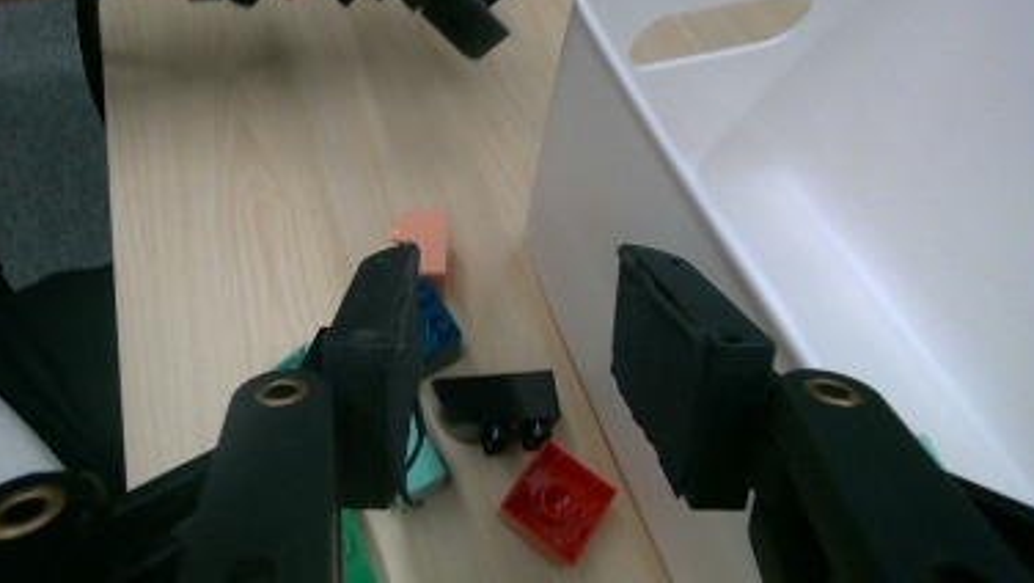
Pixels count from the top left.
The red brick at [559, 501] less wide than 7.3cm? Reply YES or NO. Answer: YES.
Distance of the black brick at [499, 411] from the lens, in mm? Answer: 223mm.
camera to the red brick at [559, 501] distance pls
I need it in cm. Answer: 22.3cm.
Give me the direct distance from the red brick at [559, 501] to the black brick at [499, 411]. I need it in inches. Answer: 1.6in.
